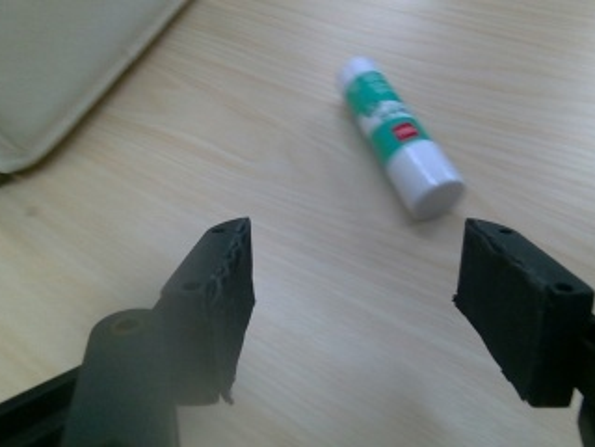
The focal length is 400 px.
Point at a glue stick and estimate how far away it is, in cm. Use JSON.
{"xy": [424, 176], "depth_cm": 16.9}
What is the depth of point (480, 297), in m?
0.09
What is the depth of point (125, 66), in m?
0.26
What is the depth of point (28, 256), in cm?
18.4
